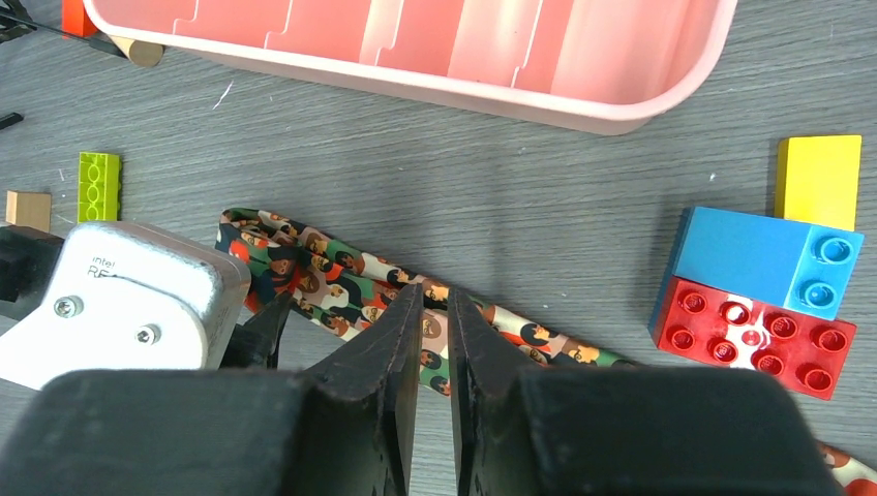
Operator: Which way could the red block located at (720, 328) slide in the image and risk hitting the wooden block located at (28, 206), right or left?
Robot: Left
Operator: When handing tools across in bottom-to-top image order, which of the wooden block located at (28, 206) or the red block located at (720, 328) passes over first?
Robot: The red block
Operator: Were this image turned on its side clockwise, would the wooden block located at (28, 206) be shown below or above the red block located at (720, 328)?
Robot: Above
Operator: If a portrait-mode effect kept the foreground crisp and blurred the background, which of the red block located at (720, 328) or the wooden block located at (28, 206) would end up blurrier?
Robot: The wooden block
